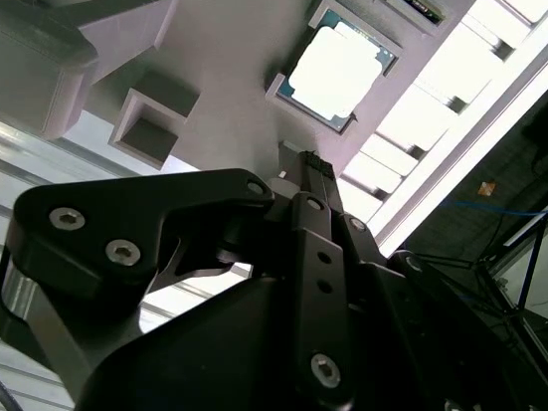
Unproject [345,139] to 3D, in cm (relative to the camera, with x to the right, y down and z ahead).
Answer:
(4.8, -4.4, 26.2)

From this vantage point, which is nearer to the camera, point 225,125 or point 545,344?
point 225,125

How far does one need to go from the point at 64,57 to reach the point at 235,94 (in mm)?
151

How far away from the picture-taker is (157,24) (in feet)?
0.68

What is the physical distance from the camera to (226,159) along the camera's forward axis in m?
0.27

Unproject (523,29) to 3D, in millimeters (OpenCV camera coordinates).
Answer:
(149, -105, 229)

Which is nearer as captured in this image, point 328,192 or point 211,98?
point 328,192

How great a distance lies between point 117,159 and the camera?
0.28 meters

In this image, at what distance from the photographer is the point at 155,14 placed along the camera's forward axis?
19.3 centimetres

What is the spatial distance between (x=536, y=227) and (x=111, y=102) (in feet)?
4.22

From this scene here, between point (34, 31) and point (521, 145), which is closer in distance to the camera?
point (34, 31)

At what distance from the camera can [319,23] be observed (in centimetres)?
21.2

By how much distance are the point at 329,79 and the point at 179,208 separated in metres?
0.16

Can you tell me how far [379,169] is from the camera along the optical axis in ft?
0.91

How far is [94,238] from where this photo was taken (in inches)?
2.94

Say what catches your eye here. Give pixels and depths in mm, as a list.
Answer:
- cpu (338,73): 225 mm

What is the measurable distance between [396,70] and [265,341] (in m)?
0.21

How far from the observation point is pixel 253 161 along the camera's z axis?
0.895 feet
